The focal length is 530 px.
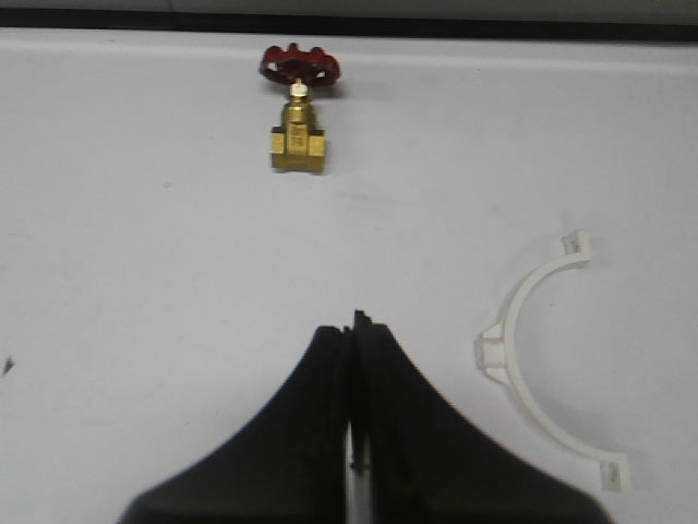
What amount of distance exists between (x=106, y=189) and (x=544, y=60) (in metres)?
0.319

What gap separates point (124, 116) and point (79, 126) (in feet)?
0.097

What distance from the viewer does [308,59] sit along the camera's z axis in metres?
0.331

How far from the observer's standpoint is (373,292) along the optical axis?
0.332m

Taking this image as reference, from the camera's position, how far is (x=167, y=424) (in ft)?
0.982

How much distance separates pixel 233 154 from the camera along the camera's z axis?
14.03 inches

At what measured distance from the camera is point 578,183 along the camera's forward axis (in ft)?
1.199

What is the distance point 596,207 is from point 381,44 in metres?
0.189

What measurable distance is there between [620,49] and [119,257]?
383mm

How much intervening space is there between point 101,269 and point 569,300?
0.948 ft

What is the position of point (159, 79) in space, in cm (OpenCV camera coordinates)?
(-13.1, -10.9, 37.1)

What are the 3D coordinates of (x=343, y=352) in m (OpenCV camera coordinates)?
(-0.001, 0.024, 0.112)

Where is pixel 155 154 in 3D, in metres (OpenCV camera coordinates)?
(-0.128, -0.055, 0.352)

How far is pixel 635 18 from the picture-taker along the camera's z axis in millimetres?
394

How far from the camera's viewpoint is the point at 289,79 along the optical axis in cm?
35.8

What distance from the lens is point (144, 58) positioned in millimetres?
375

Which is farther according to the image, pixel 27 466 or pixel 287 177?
pixel 287 177

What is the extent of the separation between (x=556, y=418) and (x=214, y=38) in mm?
336

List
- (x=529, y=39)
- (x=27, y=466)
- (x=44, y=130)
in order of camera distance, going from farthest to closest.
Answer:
1. (x=529, y=39)
2. (x=44, y=130)
3. (x=27, y=466)

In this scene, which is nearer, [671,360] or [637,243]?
[671,360]

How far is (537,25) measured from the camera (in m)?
0.401

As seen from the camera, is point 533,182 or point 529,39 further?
point 529,39

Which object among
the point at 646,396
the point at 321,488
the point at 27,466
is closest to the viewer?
the point at 321,488
